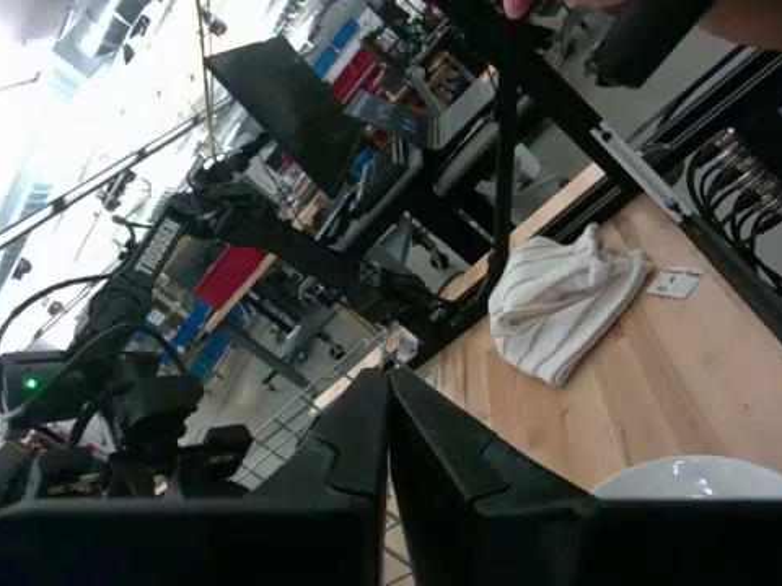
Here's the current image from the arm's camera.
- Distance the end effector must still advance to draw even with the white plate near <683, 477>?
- Roughly 20.1 cm
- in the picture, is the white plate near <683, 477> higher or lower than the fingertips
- Lower
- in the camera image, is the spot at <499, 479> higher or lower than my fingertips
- Lower
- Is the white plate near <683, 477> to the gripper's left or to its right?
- Right
